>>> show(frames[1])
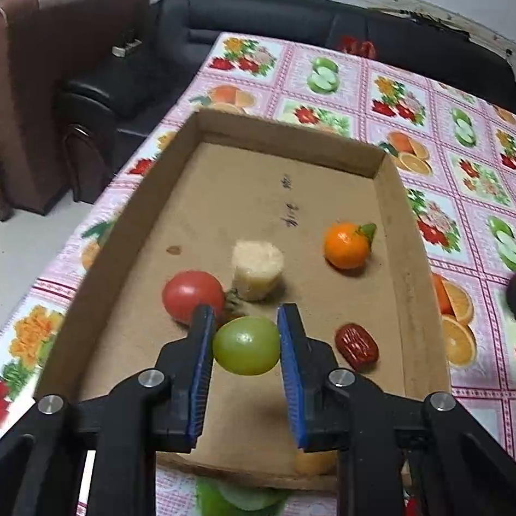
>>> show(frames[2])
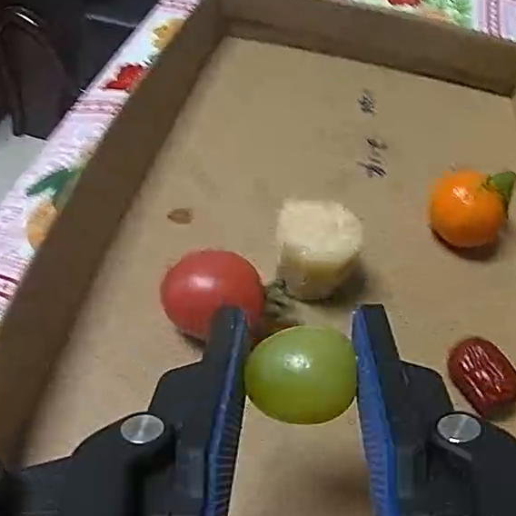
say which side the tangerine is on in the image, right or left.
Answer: Right.
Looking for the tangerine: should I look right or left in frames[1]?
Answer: Right.
